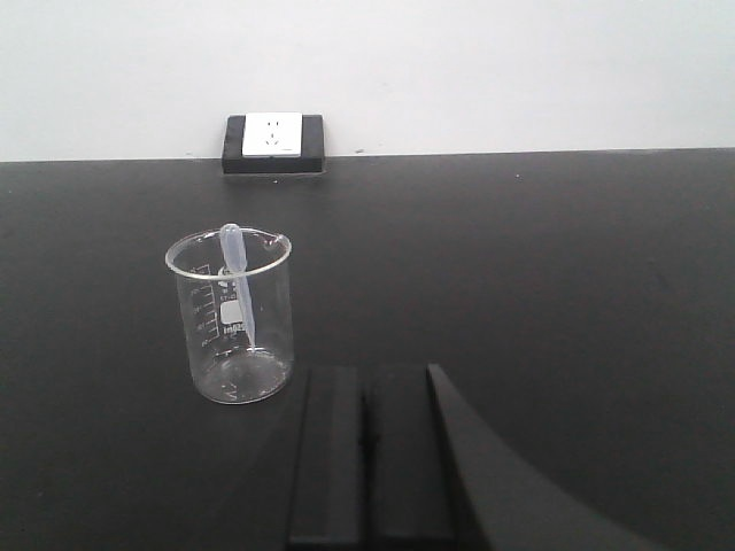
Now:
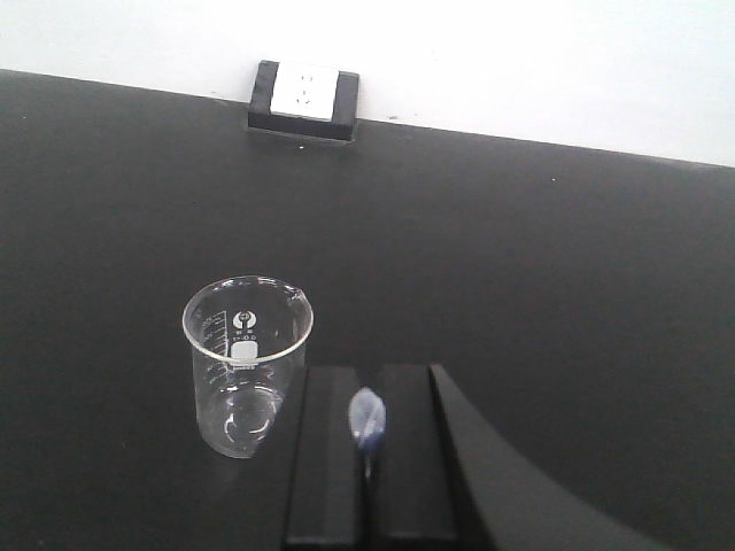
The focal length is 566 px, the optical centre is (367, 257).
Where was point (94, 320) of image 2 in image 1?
[84, 323]
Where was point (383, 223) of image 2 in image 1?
[360, 223]
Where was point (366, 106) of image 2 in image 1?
[333, 145]
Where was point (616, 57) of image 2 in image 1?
[552, 63]
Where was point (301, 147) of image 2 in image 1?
[276, 181]
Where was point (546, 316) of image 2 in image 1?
[528, 268]
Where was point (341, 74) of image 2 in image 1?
[305, 116]
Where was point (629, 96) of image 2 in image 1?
[574, 97]
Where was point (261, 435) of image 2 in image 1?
[257, 374]
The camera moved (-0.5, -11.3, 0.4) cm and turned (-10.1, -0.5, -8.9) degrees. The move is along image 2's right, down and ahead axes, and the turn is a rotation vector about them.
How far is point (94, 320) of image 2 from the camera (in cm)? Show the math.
In image 1: (84, 323)
Lens distortion: small
Without the rotation = (84, 323) rotated by (10.1, 0.5, 8.9) degrees = (91, 179)
Shift in y = 179 − 320 = -141 px
Pixels from centre = 179 − 257 = -78 px
Depth = (focal length × move down − pixels from centre × move ahead) ÷ shift = (566 × (-11.3) − (-78) × 0.4) ÷ (-141) = (-6395.8 − (-31.2)) ÷ (-141) = -6364.6 ÷ (-141) = 45.1 cm
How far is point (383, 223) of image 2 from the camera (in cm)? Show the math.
In image 1: (360, 223)
Lens distortion: small
Without the rotation = (360, 223) rotated by (10.1, 0.5, 8.9) degrees = (378, 121)
Shift in y = 121 − 223 = -102 px
Pixels from centre = 121 − 257 = -136 px
Depth = (focal length × move down − pixels from centre × move ahead) ÷ shift = (566 × (-11.3) − (-136) × 0.4) ÷ (-102) = (-6395.8 − (-54.4)) ÷ (-102) = -6341.4 ÷ (-102) = 62.2 cm
